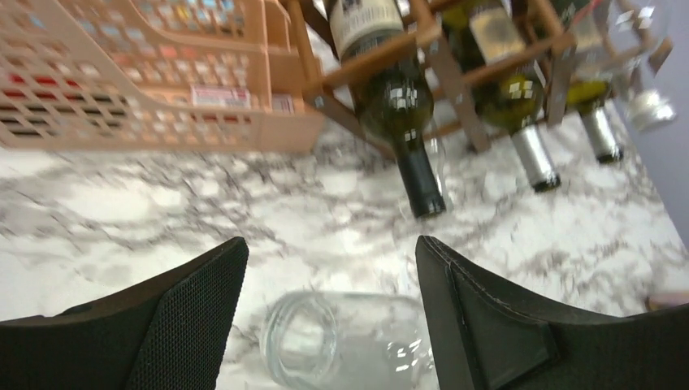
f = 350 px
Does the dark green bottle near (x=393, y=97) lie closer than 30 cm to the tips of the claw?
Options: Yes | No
Yes

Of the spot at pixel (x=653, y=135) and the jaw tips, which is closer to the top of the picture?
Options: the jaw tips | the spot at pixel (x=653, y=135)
the spot at pixel (x=653, y=135)

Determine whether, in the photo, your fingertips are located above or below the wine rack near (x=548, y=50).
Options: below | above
below

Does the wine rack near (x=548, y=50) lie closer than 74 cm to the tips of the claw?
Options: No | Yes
Yes

